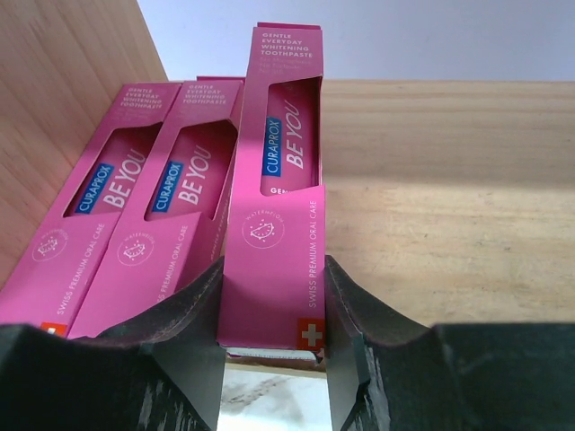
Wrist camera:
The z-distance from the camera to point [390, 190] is 19.6 cm.
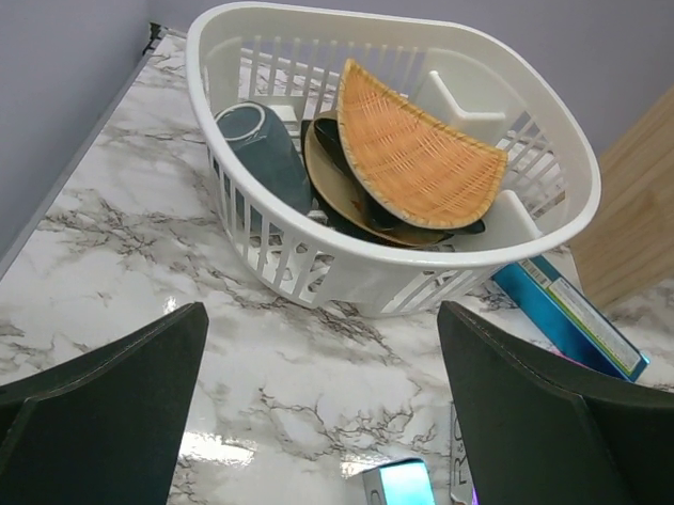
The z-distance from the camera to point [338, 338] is 42.4 cm.
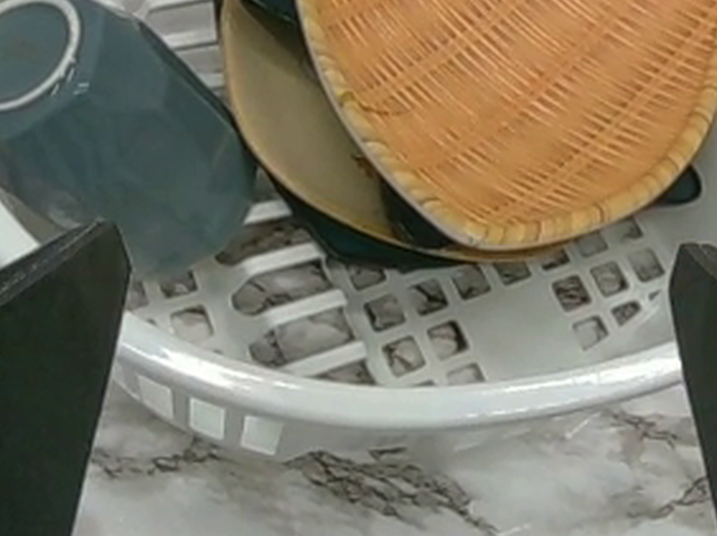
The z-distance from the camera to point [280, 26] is 42.5 cm.
